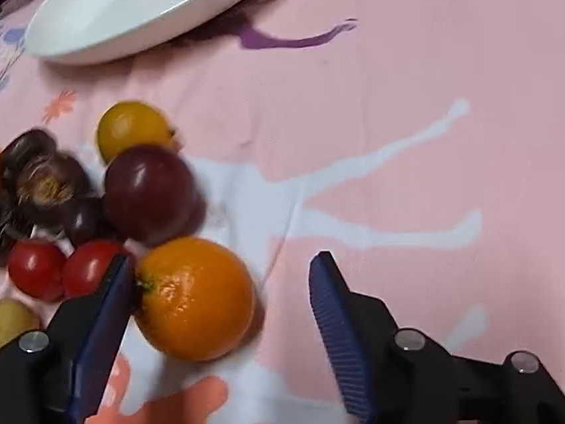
Jaw opening for the large orange?

Roughly 3.6cm.

